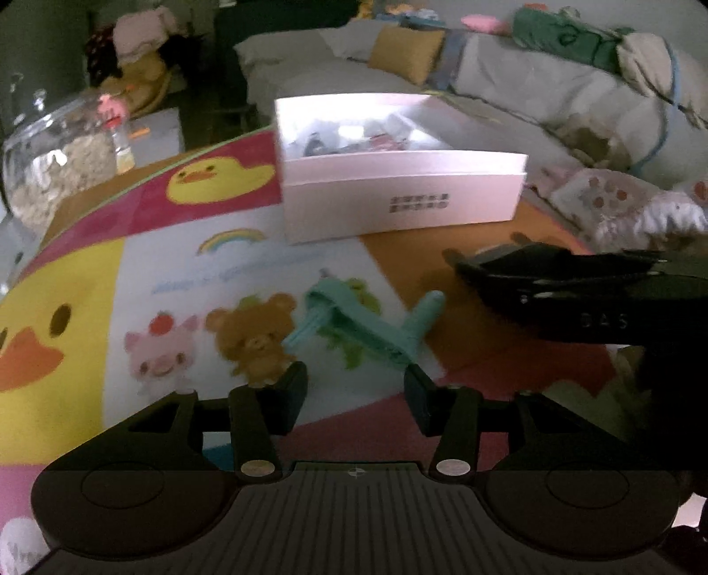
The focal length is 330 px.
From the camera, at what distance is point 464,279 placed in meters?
0.22

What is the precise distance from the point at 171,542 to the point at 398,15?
1906mm

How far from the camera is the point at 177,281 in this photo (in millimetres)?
211

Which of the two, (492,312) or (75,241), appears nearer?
(492,312)

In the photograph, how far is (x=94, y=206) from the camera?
0.995ft

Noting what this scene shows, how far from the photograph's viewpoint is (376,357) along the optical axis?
0.18 m

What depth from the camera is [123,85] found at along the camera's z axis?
1.42 meters

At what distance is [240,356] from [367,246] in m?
0.12

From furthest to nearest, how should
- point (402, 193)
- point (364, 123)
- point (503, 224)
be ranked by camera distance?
point (364, 123) > point (503, 224) > point (402, 193)

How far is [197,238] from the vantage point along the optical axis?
0.24 m

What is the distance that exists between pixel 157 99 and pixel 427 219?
6.465 ft

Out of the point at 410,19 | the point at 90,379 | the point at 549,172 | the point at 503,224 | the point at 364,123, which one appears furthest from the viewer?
the point at 410,19

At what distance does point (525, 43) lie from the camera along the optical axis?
704mm

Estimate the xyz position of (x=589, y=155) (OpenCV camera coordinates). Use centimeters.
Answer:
(55.3, -32.4, 58.8)

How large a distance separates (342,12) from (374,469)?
251.9cm

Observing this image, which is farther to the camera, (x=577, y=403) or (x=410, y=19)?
(x=410, y=19)

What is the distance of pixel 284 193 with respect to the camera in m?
0.21

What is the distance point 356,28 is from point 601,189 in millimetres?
1785

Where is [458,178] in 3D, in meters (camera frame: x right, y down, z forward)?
(0.078, -0.086, 0.232)

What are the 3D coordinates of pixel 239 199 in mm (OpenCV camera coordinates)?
(-108, -86, 288)

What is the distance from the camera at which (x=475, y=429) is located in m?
0.07

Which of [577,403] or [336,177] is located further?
[336,177]

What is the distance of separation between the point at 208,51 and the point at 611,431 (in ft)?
12.96
